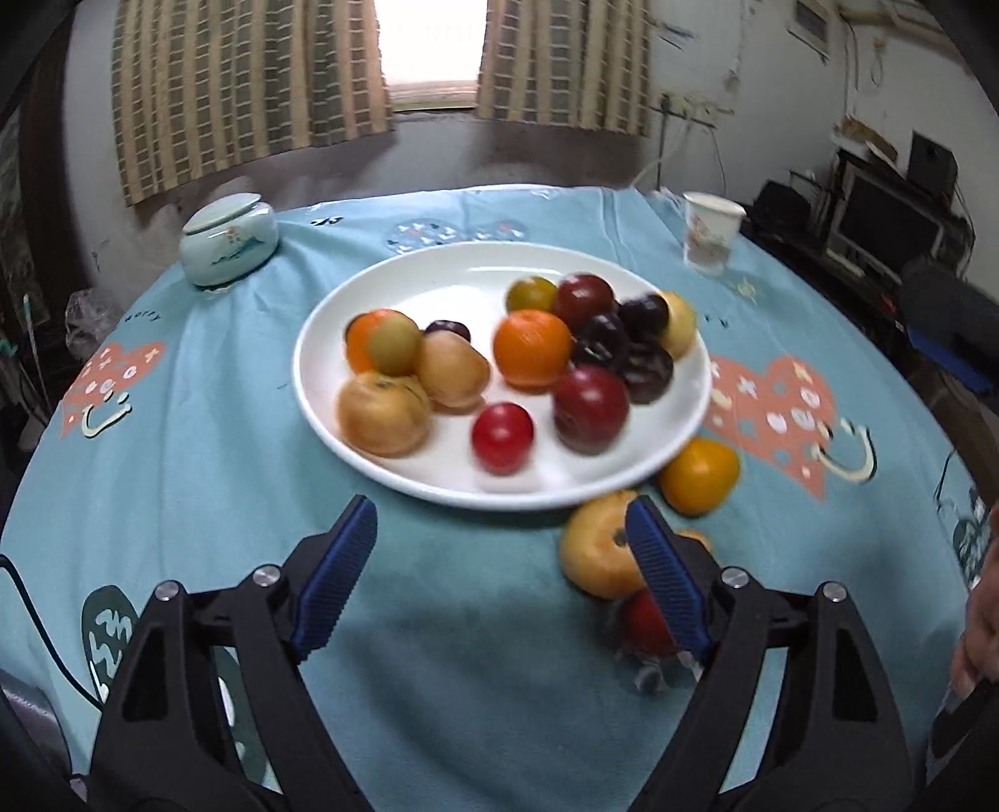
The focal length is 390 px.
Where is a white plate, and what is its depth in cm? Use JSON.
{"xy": [459, 283], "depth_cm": 30.7}
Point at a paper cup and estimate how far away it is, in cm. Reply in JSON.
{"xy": [712, 218], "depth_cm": 33.0}
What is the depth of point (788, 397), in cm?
23.2
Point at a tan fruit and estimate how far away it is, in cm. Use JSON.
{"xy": [383, 413], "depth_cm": 16.4}
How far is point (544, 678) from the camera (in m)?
0.118
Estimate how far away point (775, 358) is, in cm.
26.5
